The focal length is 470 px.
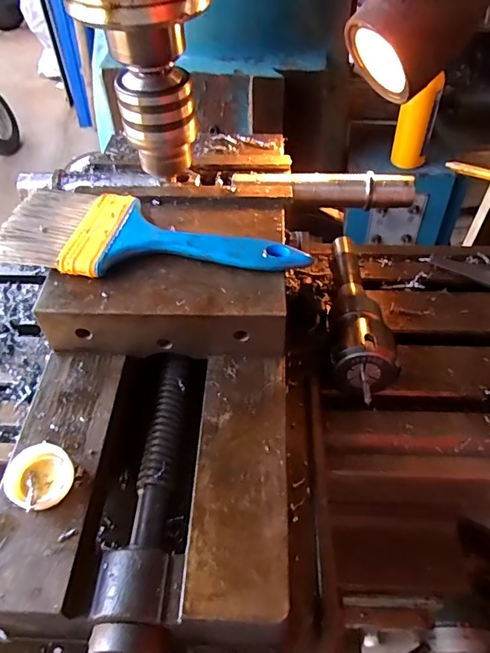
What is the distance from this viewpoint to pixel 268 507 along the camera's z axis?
0.24 m

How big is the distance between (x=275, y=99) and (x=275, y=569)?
1.983 feet

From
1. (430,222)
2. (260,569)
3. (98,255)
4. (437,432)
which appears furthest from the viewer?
(430,222)

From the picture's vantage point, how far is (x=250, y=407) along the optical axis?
28.1 cm

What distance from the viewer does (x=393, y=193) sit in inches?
14.23

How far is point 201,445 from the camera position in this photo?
10.44 inches

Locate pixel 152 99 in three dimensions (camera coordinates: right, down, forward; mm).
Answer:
(-58, -144, 303)

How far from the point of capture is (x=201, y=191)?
1.158ft

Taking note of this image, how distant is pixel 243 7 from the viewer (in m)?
0.60

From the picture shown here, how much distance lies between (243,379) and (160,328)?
60 millimetres

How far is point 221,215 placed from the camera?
1.111ft

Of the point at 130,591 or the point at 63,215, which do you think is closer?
the point at 130,591

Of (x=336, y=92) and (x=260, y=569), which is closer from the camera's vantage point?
(x=260, y=569)

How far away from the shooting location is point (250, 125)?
67.4cm

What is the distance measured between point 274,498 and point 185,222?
0.20m

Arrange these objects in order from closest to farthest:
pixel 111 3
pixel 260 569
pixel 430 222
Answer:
pixel 260 569
pixel 111 3
pixel 430 222

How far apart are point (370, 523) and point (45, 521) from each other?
24.9cm

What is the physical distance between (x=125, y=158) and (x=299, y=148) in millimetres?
387

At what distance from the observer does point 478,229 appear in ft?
5.34

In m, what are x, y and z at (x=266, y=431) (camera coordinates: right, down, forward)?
(0.012, 0.061, 0.270)

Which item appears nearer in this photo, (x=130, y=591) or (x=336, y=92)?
(x=130, y=591)

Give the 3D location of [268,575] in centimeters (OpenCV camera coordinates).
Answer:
(1.1, 11.7, 22.0)

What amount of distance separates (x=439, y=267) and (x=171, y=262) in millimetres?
278
